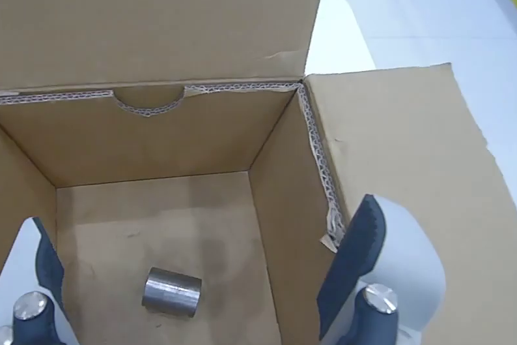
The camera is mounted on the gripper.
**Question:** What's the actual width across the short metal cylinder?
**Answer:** 51 mm

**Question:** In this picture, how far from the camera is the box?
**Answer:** Looks like 267 mm.

